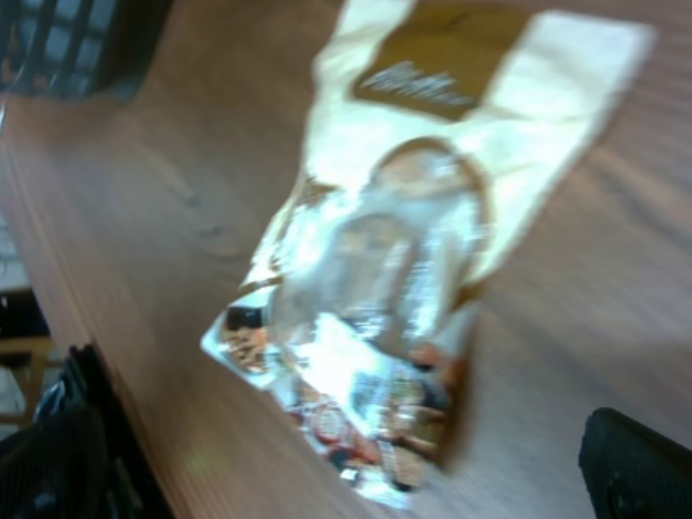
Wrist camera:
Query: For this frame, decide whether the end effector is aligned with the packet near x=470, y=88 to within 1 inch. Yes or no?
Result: No
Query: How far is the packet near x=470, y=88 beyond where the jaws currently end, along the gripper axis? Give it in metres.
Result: Around 0.150 metres to go.
